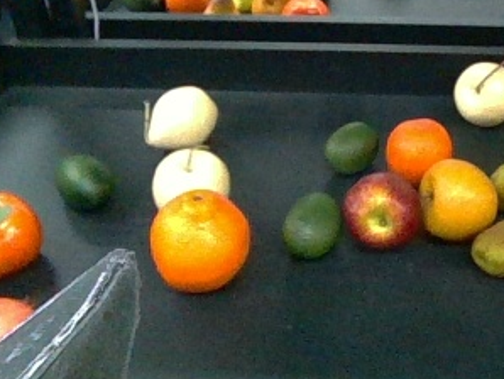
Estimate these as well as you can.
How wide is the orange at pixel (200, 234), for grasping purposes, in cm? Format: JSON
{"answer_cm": 9.2}

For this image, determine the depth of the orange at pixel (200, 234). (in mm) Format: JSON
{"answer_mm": 626}

